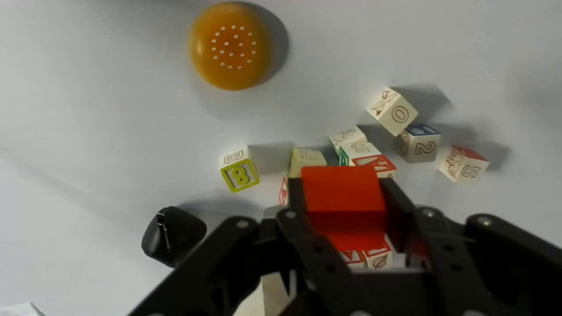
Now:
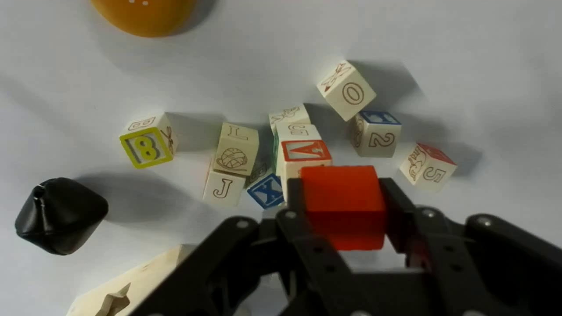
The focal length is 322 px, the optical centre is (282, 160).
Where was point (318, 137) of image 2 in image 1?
[378, 152]
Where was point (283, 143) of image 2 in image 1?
[353, 160]
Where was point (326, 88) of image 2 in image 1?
[378, 112]
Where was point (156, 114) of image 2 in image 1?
[242, 148]
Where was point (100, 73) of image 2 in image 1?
[199, 121]
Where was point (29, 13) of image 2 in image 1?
[150, 83]
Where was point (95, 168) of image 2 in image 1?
[193, 196]
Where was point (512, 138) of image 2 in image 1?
[534, 133]
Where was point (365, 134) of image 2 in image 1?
[411, 144]
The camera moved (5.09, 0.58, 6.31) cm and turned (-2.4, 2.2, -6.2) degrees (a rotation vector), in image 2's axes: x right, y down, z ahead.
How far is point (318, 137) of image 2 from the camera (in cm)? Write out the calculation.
Match in image 1: (378, 152)
Lens distortion: small
Corrected for the turn = (378, 152) rotated by (2.4, -2.2, 6.2) degrees = (366, 148)
Shift in x = 366 − 318 = 48 px
Pixels from centre = 366 − 282 = 84 px
Depth = (focal length × move right − pixels from centre × move ahead) ÷ shift = (322 × 5.09 − 84 × 6.31) ÷ 48 = (1638.98 − 530.04) ÷ 48 = 1108.94 ÷ 48 = 23.1 cm
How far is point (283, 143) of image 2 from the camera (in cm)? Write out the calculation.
Match in image 1: (353, 160)
Lens distortion: small
Corrected for the turn = (353, 160) rotated by (2.4, -2.2, 6.2) degrees = (340, 154)
Shift in x = 340 − 283 = 57 px
Pixels from centre = 340 − 282 = 58 px
Depth = (focal length × move right − pixels from centre × move ahead) ÷ shift = (322 × 5.09 − 58 × 6.31) ÷ 57 = (1638.98 − 365.98) ÷ 57 = 1273 ÷ 57 = 22.3 cm
